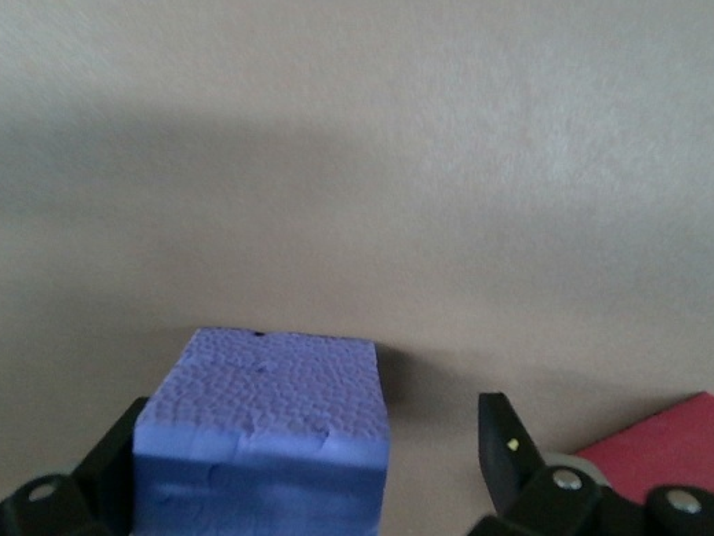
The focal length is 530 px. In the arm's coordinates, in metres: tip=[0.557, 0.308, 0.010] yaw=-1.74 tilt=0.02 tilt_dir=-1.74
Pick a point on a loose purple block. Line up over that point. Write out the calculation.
Loose purple block: at (261, 440)
Going straight down, the gripper lands at: (323, 401)
Gap right in the picture ~ -0.011 m
Gap up in the picture ~ 0.013 m, after correcting for the viewing angle (in raw pixels, the point is below the landing spot)
Picture right, in the arm's axes = (cos(yaw), sin(yaw)) = (cos(-1.74), sin(-1.74)) = (-0.168, -0.986)
Picture up, in the arm's axes = (-sin(yaw), cos(yaw)) = (0.986, -0.168)
Move = gap right * picture right + gap up * picture up = -0.011 * (-0.168, -0.986) + 0.013 * (0.986, -0.168) = (0.015, 0.009) m
Target = tip + move = (0.557, 0.308) + (0.015, 0.009) = (0.572, 0.317) m
Length of the move = sqrt(0.015**2 + 0.009**2) = 0.017 m
Lined up to begin with (within 0.02 m)? 0.017 < 0.02, so yes
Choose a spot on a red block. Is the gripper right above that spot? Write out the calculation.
Red block: at (699, 454)
Going straight down, the gripper lands at: (323, 401)
Gap right in the picture ~ 0.117 m
Gap up in the picture ~ -0.019 m
Picture right, in the arm's axes = (cos(yaw), sin(yaw)) = (cos(-1.74), sin(-1.74)) = (-0.168, -0.986)
Picture up, in the arm's axes = (-sin(yaw), cos(yaw)) = (0.986, -0.168)
Move = gap right * picture right + gap up * picture up = 0.117 * (-0.168, -0.986) + (-0.019) * (0.986, -0.168) = (-0.038, -0.112) m
Target = tip + move = (0.557, 0.308) + (-0.038, -0.112) = (0.519, 0.196) m
Length of the move = sqrt((-0.038)**2 + (-0.112)**2) = 0.118 m
Lined up (within 0.02 m)? 0.118 >= 0.02, so no
